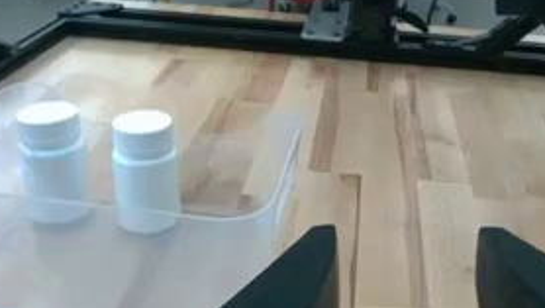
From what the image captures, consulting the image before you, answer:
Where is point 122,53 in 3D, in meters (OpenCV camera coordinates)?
(-0.156, -0.106, 0.696)

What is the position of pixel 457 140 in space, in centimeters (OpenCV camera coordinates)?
(16.3, -1.2, 54.4)

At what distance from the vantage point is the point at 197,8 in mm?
807

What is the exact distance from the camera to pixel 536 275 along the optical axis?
8.1cm

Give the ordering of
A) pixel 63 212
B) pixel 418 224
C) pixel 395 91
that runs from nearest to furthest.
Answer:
pixel 63 212
pixel 418 224
pixel 395 91

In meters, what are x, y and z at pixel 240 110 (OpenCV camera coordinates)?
(-0.027, -0.039, 0.584)

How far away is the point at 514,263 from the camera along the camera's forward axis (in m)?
0.086

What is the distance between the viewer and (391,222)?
435 millimetres

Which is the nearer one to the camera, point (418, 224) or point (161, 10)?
point (418, 224)

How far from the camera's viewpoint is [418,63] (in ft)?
2.291

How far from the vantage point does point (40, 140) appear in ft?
1.159

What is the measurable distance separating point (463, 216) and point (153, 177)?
0.221 metres

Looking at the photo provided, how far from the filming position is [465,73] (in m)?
0.677

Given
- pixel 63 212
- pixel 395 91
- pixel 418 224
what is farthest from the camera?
pixel 395 91

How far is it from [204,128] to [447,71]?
0.289 m

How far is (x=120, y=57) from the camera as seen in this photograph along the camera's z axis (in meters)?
0.685

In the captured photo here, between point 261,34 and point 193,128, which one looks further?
point 261,34

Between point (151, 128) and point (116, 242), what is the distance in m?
0.066

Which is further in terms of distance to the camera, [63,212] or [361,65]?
[361,65]

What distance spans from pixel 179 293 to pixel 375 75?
1.303 feet

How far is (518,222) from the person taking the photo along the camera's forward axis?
438 mm

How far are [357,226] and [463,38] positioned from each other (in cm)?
36.7
